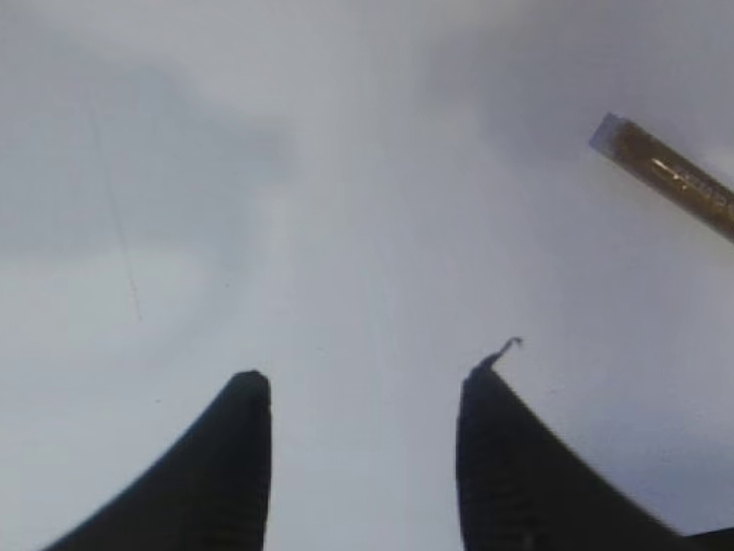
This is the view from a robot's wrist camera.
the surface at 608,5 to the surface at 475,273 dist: 10.9 cm
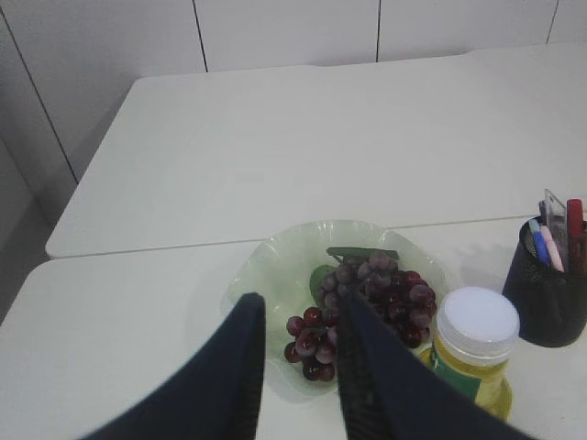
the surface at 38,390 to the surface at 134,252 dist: 19.3 cm
